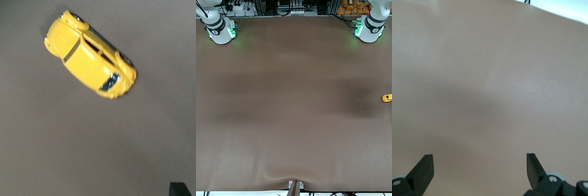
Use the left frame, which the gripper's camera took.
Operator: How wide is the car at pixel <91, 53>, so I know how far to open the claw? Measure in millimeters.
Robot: A gripper closing on the car at pixel <91, 53> needs an opening of about 51 mm.
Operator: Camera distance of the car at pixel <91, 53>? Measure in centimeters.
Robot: Measured from the camera, the car at pixel <91, 53> is 30.1 cm away.
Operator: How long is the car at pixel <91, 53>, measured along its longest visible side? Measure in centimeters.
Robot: The longest side of the car at pixel <91, 53> is approximately 10.5 cm.
